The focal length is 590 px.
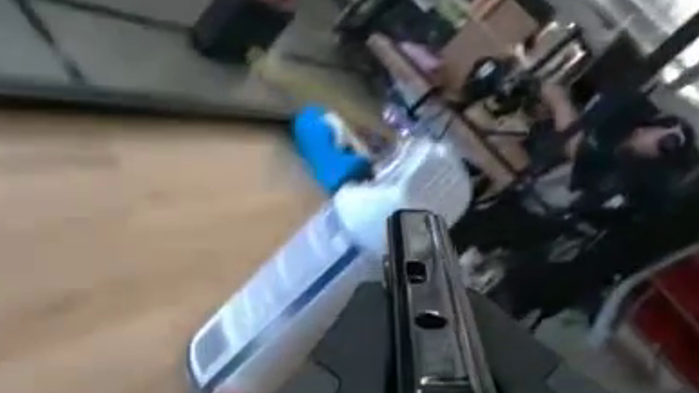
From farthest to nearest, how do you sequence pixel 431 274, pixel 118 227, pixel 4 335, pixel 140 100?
pixel 140 100 > pixel 118 227 > pixel 4 335 > pixel 431 274

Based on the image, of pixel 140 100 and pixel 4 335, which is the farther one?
pixel 140 100

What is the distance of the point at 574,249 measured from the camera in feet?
2.158

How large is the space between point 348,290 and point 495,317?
0.240 meters

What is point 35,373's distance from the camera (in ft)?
1.010

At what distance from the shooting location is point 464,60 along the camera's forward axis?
227.8cm

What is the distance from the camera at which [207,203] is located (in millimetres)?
536

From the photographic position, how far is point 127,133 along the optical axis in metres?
0.529

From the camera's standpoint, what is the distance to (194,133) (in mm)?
616

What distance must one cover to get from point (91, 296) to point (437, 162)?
0.231 m

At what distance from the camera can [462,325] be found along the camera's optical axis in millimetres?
83

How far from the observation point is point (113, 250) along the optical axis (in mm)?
412

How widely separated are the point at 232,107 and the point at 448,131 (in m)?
1.558

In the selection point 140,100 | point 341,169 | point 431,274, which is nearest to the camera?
point 431,274

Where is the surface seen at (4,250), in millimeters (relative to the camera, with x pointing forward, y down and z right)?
(349, 32, -205)

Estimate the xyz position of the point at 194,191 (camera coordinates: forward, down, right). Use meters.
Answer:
(0.537, -0.005, -0.140)

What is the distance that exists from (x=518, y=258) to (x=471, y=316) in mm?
662

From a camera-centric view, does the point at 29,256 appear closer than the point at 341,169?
Yes

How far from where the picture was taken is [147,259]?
42.8cm

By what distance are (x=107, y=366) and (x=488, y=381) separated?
323 millimetres

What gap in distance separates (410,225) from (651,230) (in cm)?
54.6

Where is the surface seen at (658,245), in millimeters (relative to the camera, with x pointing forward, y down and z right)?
(579, 49, 309)

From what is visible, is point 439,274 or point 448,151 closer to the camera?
point 439,274
